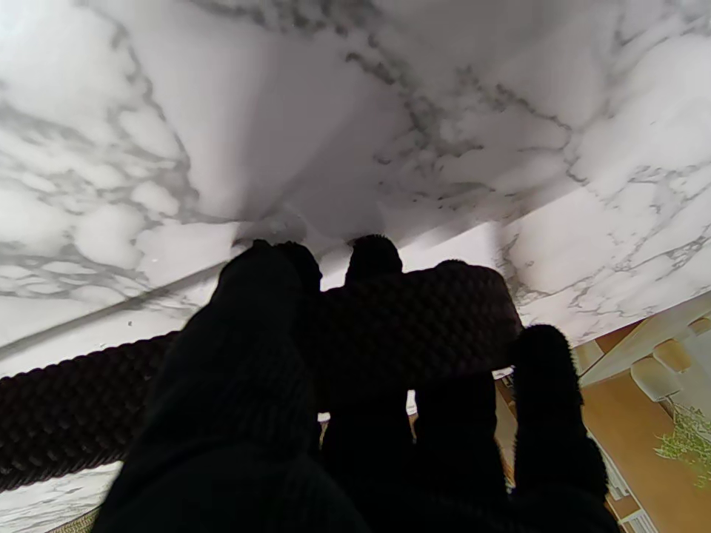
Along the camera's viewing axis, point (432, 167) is 11.5 cm out.
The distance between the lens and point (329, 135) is 9.5 cm.
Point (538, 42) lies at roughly 9.1 cm from the camera.
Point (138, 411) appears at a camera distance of 10.7 cm.
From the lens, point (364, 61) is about 8.2 cm away.
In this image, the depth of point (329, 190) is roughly 11.0 cm.
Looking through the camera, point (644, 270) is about 27.7 cm away.
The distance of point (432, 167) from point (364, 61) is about 4.1 cm.
